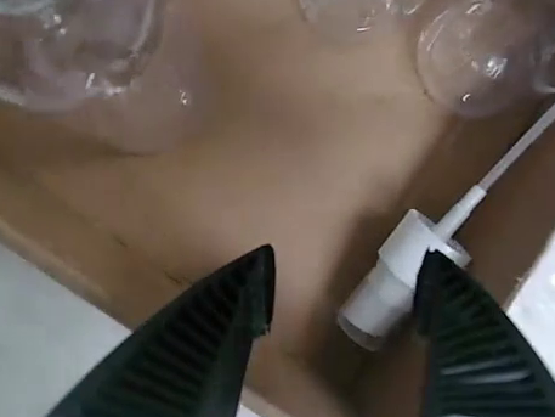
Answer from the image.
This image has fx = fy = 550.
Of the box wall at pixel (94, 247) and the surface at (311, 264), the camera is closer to the box wall at pixel (94, 247).
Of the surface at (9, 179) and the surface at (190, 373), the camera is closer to the surface at (190, 373).
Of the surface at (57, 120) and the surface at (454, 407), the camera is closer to the surface at (454, 407).
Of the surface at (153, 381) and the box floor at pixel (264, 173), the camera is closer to the surface at (153, 381).
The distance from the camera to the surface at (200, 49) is 7.9 inches.
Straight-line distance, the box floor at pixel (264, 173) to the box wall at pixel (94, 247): 2.5 inches.
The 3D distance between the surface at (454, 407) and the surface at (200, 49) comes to 6.2 inches.
